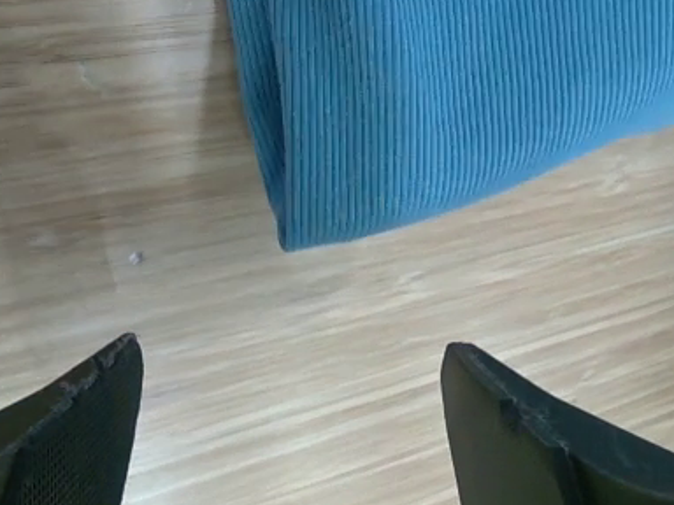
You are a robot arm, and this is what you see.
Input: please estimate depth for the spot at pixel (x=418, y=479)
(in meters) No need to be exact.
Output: 0.25 m
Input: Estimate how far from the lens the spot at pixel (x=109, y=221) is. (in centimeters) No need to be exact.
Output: 15 cm
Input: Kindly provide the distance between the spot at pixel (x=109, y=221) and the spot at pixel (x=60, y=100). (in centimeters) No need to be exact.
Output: 3 cm
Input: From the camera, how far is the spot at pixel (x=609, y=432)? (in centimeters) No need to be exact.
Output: 9 cm
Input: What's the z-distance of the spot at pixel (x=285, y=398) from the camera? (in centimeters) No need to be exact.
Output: 20 cm
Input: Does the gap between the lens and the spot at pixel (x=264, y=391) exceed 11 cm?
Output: yes
